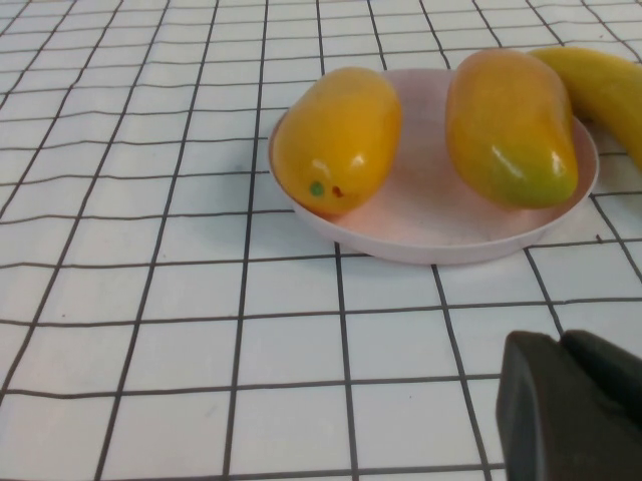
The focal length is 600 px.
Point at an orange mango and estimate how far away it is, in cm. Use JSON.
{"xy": [509, 114], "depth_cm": 30.4}
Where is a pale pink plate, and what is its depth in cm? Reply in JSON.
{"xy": [424, 217], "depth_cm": 33.2}
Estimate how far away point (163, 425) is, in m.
0.25
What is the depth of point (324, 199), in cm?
30.2
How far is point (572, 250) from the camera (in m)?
0.31
